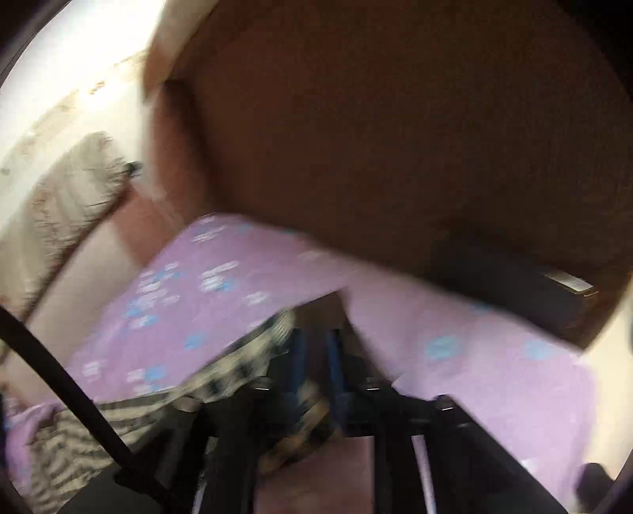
How long would a straight line from the point at (455, 392) to the point at (212, 307) be?
1) 16.6 cm 2) 32.1 cm 3) 61.9 cm 4) 119.6 cm
2
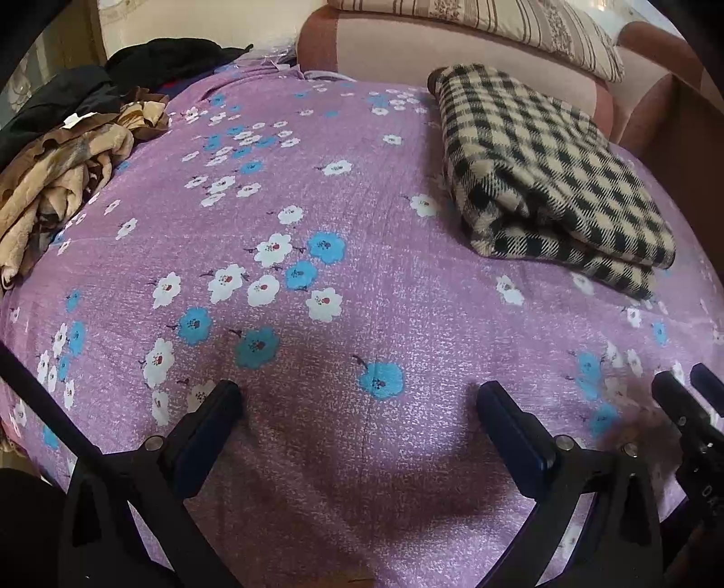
How long would a straight line from the point at (435, 183) to the point at (505, 448) be?
1) 19.6 cm 2) 34.1 cm
1
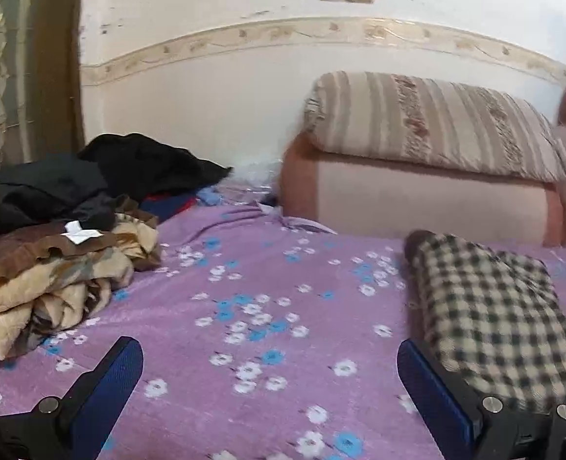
How long would a straight line from the point at (517, 314) to the point at (369, 11) be?
1) 95.4 cm 2) 49.4 cm
1
